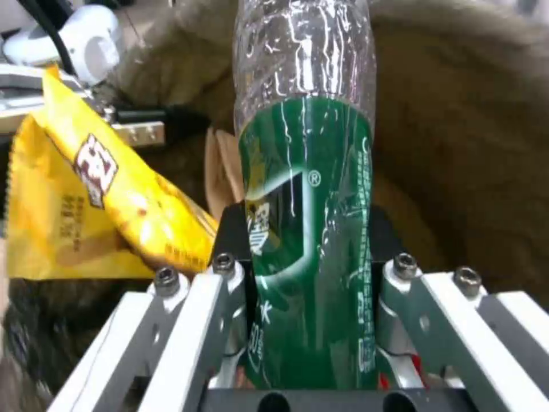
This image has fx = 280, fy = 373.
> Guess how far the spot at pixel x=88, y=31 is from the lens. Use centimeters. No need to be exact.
approximately 143 cm
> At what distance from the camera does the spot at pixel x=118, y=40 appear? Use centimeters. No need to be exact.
approximately 158 cm
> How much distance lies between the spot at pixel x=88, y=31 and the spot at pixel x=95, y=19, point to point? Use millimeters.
approximately 89 mm
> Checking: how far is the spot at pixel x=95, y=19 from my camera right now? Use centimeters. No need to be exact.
approximately 148 cm
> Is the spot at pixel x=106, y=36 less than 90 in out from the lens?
yes
